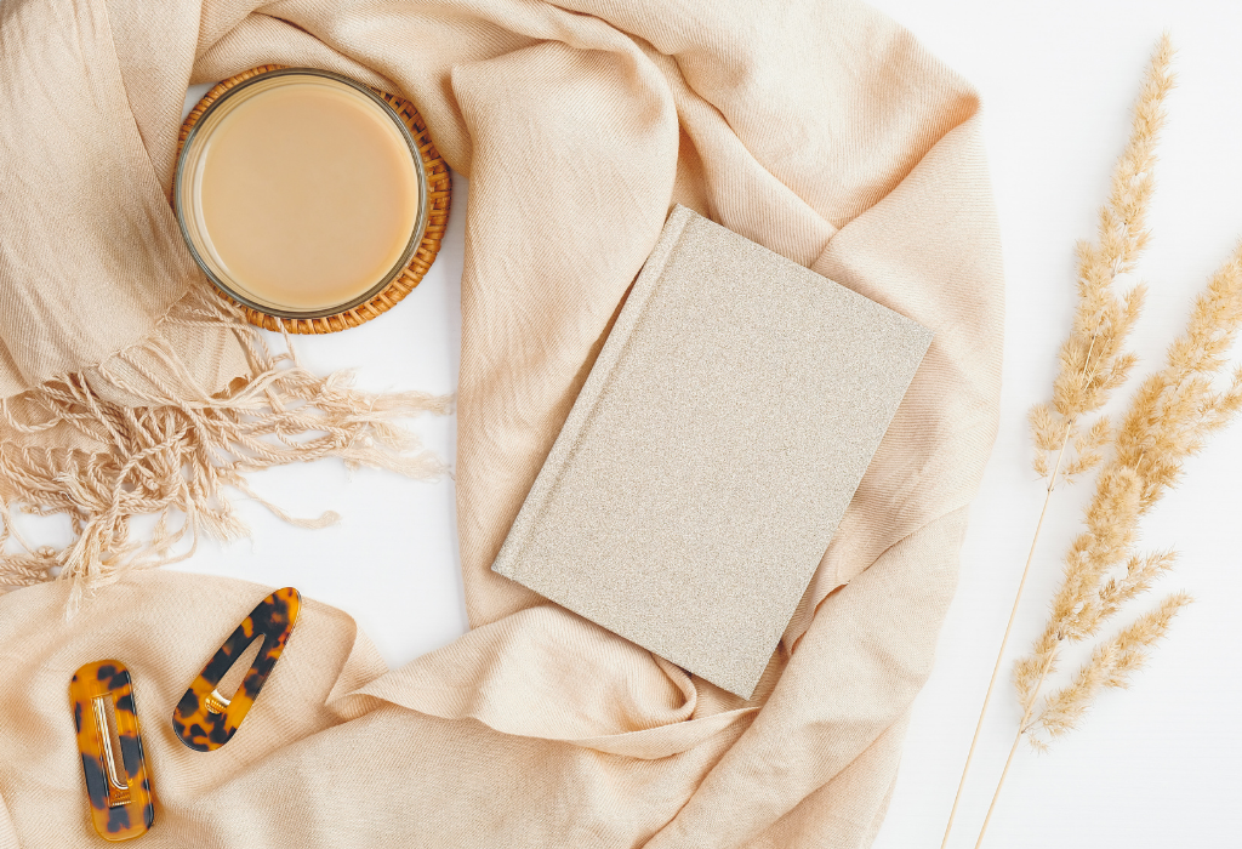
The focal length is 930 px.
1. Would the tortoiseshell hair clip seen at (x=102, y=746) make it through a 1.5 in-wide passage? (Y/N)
Y
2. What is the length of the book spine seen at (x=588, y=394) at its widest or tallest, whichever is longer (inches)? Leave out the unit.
7.1
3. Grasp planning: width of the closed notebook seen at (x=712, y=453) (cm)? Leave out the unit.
12.5
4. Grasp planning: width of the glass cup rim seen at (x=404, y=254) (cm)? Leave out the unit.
9.9
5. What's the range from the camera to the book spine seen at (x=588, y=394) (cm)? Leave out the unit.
40.9
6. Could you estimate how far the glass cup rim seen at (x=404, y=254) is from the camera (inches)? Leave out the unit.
14.5
